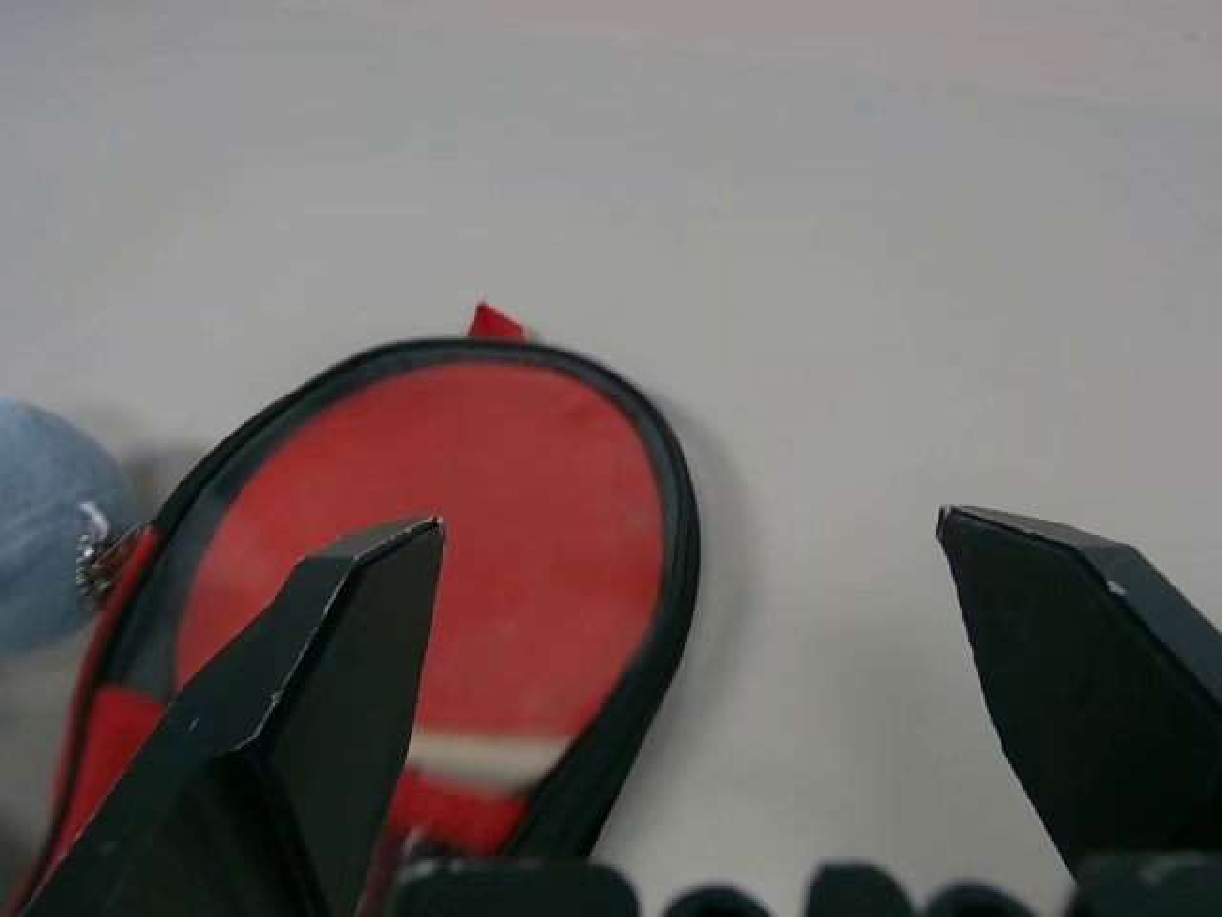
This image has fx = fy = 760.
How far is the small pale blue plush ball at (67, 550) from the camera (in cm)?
23.5
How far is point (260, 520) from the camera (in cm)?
23.5
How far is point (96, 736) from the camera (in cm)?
19.6
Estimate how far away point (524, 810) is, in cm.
17.7
